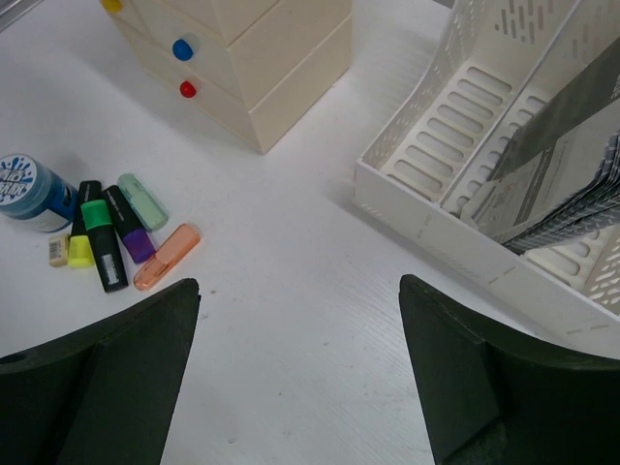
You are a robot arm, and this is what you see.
**Question:** Is the white file rack at x=509, y=53 farther from the right or left edge of the photo? Format: JSON
**Answer:** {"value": "left"}

**Question:** Suppose the planner mirrors the frame horizontally. Which side, right or left, holds the blue jar? Format: JSON
**Answer:** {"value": "right"}

**Question:** To tow the white file rack at x=509, y=53 toward the nearer side edge of the picture, do you pull it right? Format: JSON
**Answer:** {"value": "yes"}

**Question:** Measured horizontally, which side edge of the photo is a longer distance from the blue jar: right or left? Format: JSON
**Answer:** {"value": "right"}

